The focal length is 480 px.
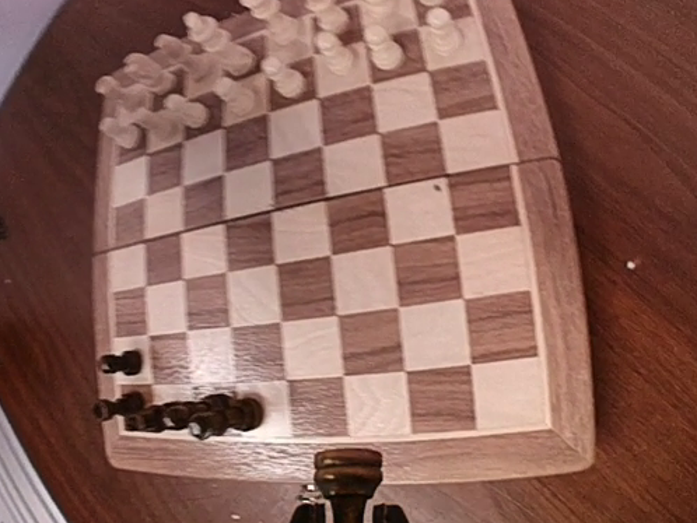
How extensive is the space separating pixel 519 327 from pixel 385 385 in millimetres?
67

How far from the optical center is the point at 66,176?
35.5 cm

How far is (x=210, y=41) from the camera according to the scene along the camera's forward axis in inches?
9.32

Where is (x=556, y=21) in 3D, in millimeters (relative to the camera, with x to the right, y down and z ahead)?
(121, -140, 235)

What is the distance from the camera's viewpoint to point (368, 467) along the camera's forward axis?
0.305 ft

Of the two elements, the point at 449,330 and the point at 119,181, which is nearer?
the point at 449,330

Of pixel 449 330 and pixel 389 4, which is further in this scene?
pixel 389 4

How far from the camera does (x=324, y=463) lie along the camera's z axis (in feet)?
0.31

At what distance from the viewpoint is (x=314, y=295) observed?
234 mm

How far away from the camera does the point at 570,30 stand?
0.23m

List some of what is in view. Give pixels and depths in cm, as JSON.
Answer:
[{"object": "board", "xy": [567, 292], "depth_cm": 19.4}]

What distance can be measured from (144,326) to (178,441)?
2.83 inches

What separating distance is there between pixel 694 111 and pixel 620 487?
0.20 m

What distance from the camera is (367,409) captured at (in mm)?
218

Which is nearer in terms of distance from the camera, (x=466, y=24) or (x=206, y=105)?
(x=466, y=24)

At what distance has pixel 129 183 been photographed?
289 mm

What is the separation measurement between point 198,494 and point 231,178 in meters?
0.20

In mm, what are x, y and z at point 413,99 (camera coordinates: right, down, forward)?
(33, -82, 230)
